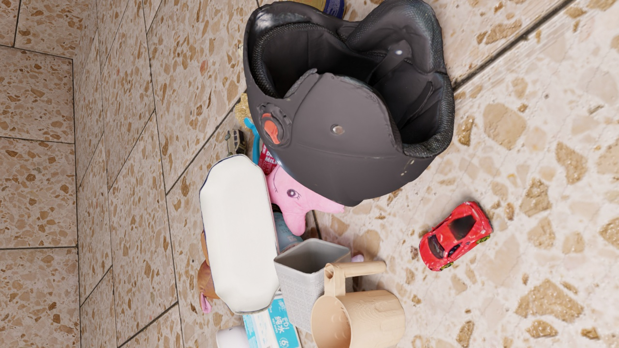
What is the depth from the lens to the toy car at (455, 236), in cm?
53.9
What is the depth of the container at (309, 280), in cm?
66.9
